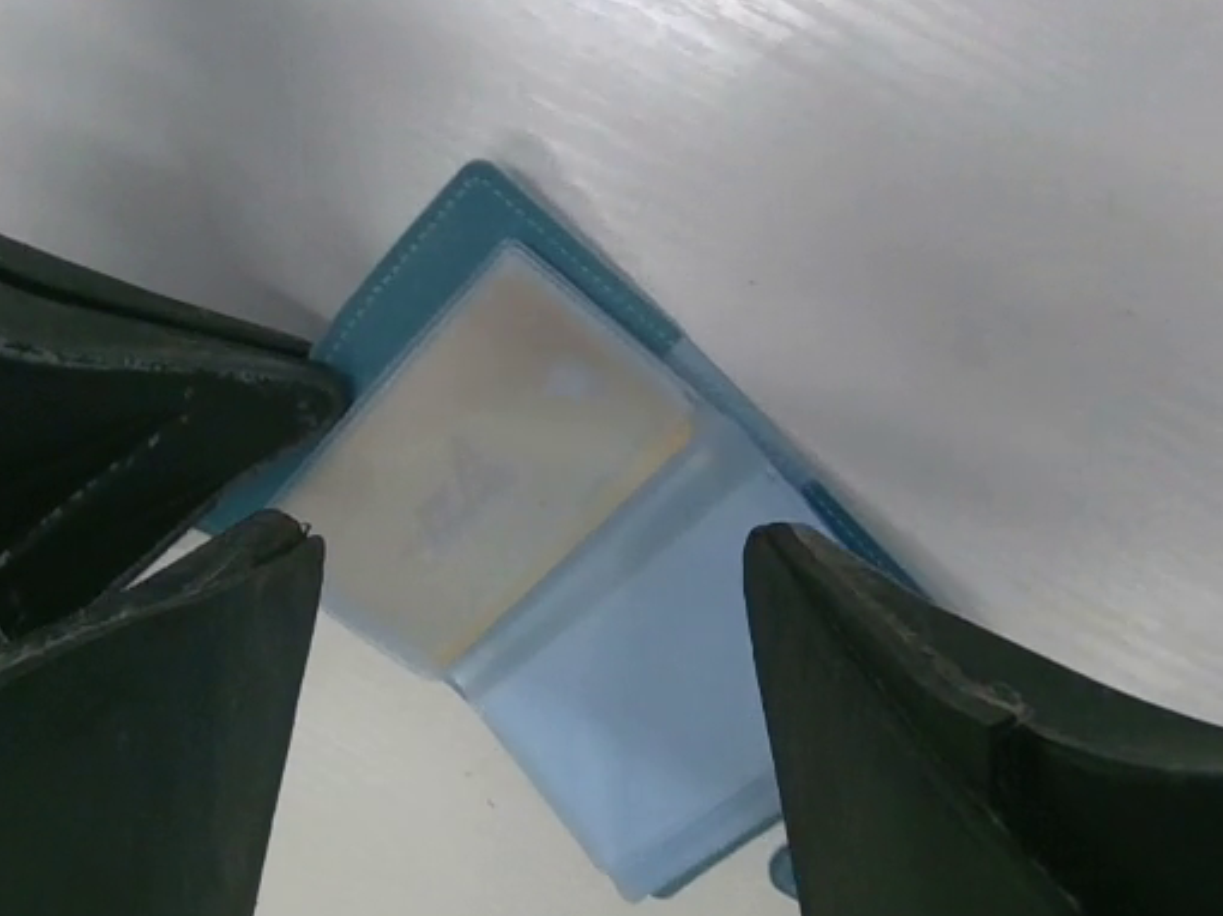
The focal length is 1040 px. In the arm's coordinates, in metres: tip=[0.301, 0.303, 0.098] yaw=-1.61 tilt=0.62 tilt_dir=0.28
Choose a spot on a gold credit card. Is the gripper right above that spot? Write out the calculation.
Gold credit card: pixel (526, 416)
Going straight down, the gripper lands at: (604, 404)
Gap right in the picture: about -0.017 m
Gap up in the picture: about -0.005 m
Picture right, in the arm's axes = (cos(yaw), sin(yaw)) = (cos(-1.61), sin(-1.61)) = (-0.039, -0.999)
Picture up, in the arm's axes = (-sin(yaw), cos(yaw)) = (0.999, -0.039)
Move = gap right * picture right + gap up * picture up = -0.017 * (-0.039, -0.999) + (-0.005) * (0.999, -0.039) = (-0.004, 0.017) m
New position = tip + move = (0.301, 0.303) + (-0.004, 0.017) = (0.297, 0.320) m
Length of the move = sqrt((-0.004)^2 + 0.017^2) = 0.017 m
Lined up (within 0.02 m)? 0.017 < 0.02, so yes
